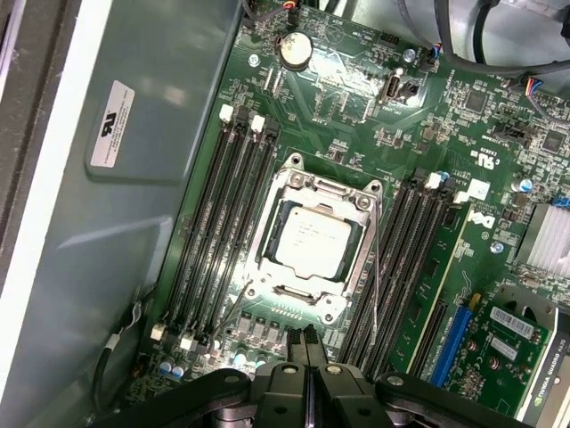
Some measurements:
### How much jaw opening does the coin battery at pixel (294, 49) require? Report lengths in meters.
Somewhere near 0.023 meters.

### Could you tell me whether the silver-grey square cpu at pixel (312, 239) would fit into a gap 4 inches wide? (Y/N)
Y.

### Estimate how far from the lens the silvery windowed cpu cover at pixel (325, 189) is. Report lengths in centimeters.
Around 23.0 centimeters.

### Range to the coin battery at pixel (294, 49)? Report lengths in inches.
Roughly 8.8 inches from the viewpoint.

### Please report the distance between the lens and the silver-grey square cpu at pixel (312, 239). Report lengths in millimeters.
231 millimeters or so.

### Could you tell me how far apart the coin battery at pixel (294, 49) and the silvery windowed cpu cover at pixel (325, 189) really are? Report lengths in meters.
My estimate is 0.091 meters.

